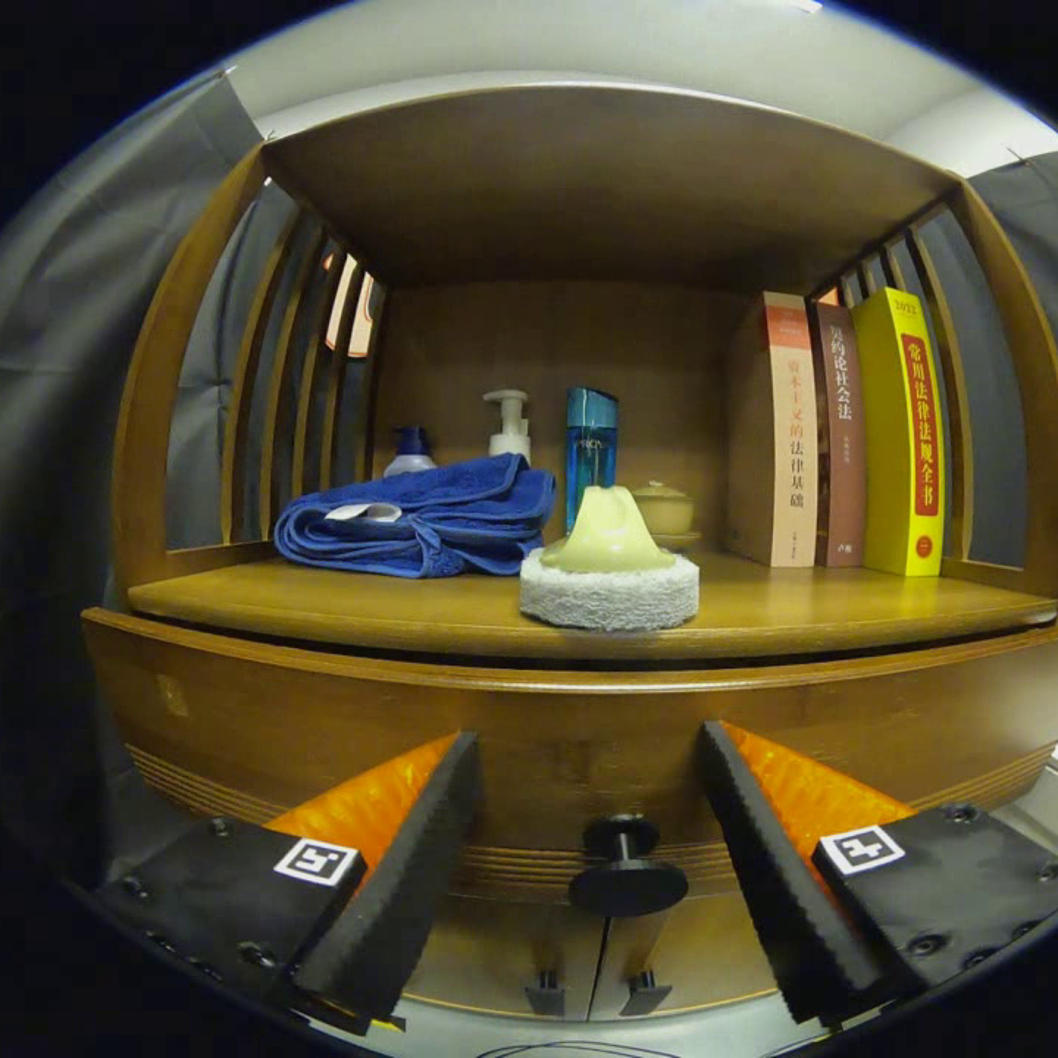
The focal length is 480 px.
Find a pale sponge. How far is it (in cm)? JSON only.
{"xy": [634, 600], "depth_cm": 17.8}
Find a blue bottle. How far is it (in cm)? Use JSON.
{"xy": [588, 401], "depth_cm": 45.5}
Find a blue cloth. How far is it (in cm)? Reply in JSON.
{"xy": [478, 504], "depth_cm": 30.2}
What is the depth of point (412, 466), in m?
0.48
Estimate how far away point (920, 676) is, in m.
0.15
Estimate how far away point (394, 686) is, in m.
0.15
